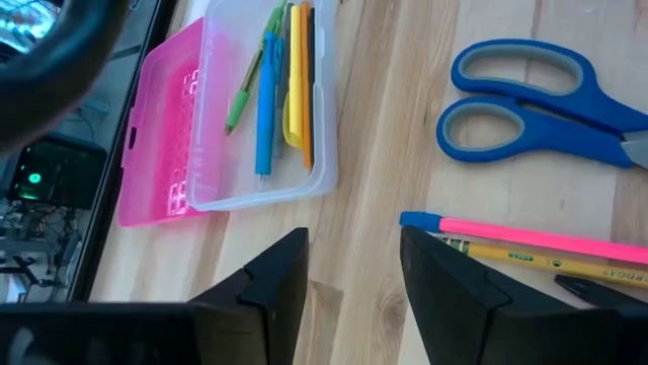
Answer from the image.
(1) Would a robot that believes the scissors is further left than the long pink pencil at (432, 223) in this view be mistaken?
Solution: yes
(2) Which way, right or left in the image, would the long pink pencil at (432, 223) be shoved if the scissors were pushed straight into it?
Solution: left
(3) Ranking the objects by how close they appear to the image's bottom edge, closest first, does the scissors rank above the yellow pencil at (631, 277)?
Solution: no
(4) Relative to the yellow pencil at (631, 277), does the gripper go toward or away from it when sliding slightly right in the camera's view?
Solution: toward
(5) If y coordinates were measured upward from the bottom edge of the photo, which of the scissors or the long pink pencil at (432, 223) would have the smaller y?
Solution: the long pink pencil
